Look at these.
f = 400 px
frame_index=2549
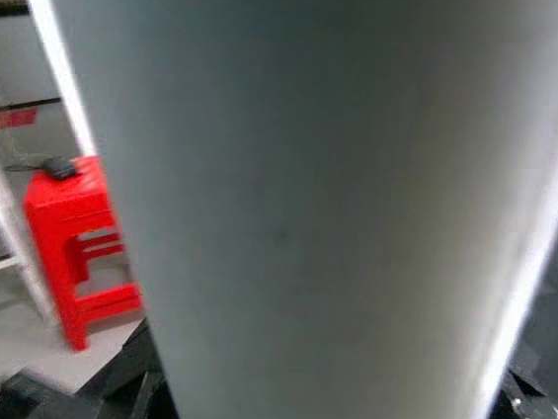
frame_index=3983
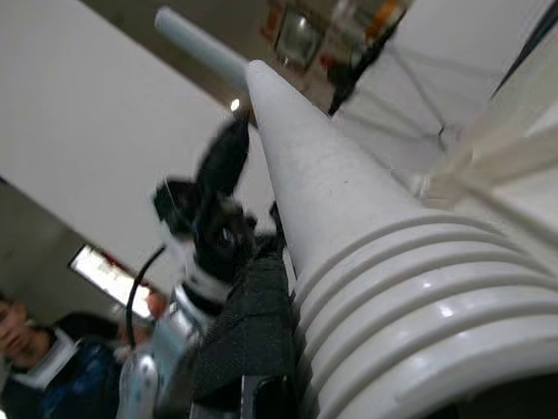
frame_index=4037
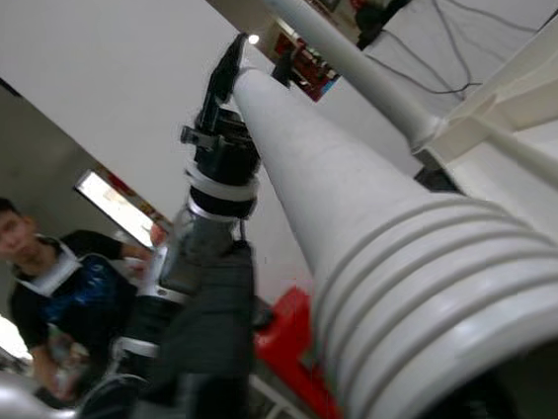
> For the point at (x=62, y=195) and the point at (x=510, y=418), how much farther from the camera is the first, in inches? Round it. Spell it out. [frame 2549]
Thirty inches
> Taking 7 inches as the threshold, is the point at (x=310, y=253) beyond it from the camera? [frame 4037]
No
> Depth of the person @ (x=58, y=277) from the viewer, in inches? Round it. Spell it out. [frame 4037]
Fifty-one inches
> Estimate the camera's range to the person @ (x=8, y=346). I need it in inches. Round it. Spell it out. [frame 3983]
Forty-nine inches
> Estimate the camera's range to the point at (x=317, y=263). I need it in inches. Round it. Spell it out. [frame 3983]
Three inches
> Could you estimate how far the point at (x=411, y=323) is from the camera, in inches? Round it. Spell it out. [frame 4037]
Three inches
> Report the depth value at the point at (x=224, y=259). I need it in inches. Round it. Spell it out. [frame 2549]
Two inches
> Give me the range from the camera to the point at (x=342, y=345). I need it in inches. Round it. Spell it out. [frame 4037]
Three inches
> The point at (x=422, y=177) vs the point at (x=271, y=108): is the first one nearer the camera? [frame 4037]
No
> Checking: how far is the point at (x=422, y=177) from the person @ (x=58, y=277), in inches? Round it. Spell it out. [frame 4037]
Forty-nine inches
